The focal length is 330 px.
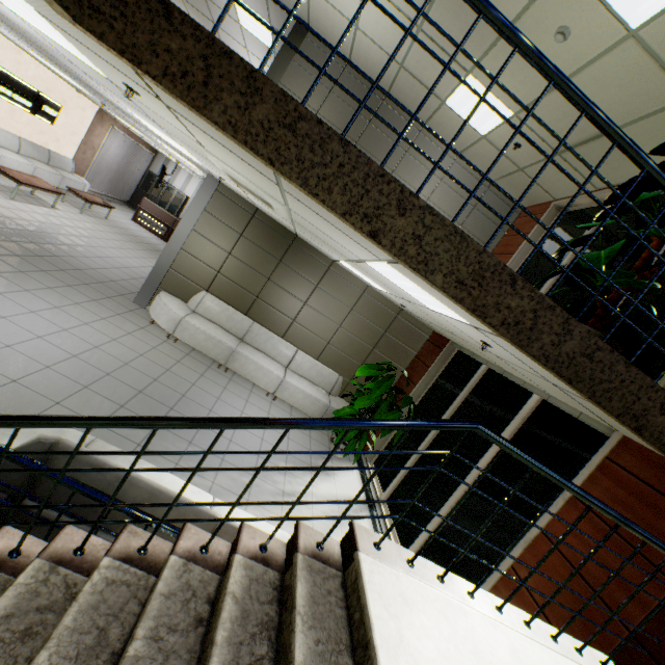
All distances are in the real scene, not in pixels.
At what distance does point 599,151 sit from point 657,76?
1.44 m

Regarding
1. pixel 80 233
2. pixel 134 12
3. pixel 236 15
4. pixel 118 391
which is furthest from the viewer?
pixel 80 233

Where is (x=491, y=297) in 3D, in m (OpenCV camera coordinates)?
(0.85, -0.19, 1.77)

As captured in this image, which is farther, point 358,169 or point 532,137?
point 532,137

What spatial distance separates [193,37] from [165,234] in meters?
15.8

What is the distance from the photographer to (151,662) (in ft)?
4.48

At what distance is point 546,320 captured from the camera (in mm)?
1826

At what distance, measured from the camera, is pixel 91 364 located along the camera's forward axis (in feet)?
15.6

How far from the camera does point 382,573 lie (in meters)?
1.85

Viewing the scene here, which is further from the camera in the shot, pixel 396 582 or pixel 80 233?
pixel 80 233

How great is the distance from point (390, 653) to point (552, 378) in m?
2.36

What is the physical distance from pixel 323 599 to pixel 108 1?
2.88m

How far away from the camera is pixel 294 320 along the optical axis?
787 cm

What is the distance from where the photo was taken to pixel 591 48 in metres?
3.84

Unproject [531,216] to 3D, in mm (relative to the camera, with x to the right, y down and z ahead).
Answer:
(1130, -658, 1889)

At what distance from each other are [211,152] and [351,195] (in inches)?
95.9

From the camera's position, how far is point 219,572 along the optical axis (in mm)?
1874

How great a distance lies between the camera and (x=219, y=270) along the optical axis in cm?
750

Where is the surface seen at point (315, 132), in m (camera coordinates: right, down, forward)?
(-0.08, -0.93, 1.54)

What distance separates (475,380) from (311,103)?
21.2 feet

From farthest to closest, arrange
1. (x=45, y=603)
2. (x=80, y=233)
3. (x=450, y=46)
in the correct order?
(x=80, y=233) → (x=450, y=46) → (x=45, y=603)

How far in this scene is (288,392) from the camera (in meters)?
7.30

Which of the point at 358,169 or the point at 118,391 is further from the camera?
the point at 118,391
